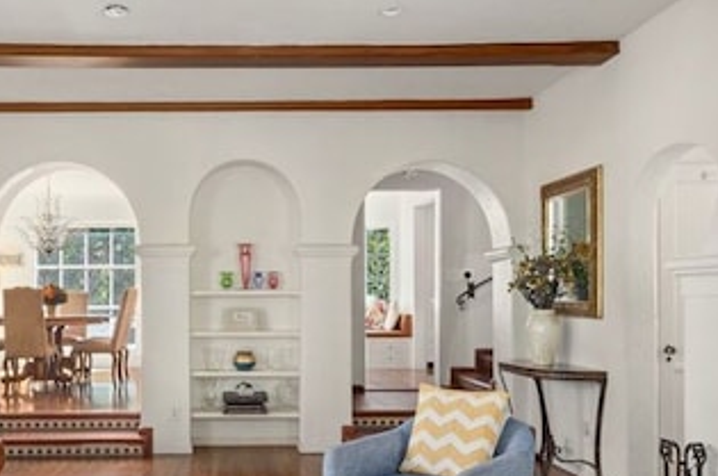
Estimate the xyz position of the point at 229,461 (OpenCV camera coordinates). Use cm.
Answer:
(-100, 172, 529)

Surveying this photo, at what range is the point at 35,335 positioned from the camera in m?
6.47

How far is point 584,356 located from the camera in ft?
16.5

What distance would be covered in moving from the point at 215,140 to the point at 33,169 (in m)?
1.51

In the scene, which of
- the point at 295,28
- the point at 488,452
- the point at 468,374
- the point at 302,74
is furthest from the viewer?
the point at 468,374

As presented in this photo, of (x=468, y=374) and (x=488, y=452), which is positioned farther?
(x=468, y=374)

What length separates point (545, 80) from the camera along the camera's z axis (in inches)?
217

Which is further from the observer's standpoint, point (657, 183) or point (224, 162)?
point (224, 162)

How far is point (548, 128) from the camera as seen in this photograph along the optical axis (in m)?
5.74

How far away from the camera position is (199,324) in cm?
600

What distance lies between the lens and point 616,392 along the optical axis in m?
4.62

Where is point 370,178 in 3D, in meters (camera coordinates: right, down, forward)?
(0.07, -0.47, 5.90)

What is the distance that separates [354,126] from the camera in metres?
5.91

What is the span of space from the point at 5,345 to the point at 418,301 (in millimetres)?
5138

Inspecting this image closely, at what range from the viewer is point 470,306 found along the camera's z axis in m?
8.14

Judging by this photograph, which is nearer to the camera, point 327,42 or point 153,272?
point 327,42

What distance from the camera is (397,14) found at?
410 centimetres

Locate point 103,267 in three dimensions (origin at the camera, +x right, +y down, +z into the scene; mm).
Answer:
(-3761, 434, 10143)

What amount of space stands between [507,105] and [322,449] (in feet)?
10.2

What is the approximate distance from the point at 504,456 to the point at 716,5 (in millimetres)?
2494

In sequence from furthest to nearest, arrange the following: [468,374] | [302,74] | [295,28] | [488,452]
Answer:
[468,374] → [302,74] → [295,28] → [488,452]

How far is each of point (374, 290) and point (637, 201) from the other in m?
6.46

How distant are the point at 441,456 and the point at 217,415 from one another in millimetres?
2988
